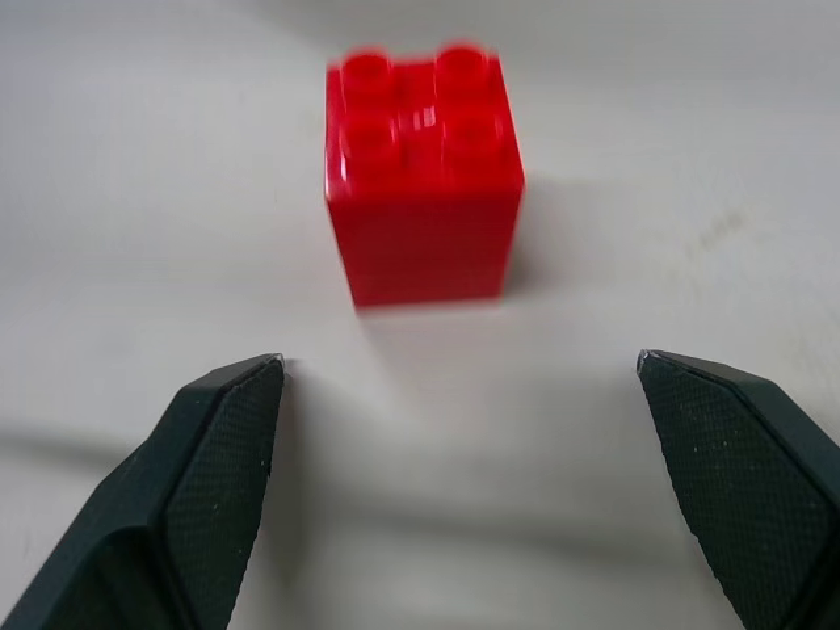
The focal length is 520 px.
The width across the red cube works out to 3.1 centimeters.
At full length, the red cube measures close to 4.5 centimeters.
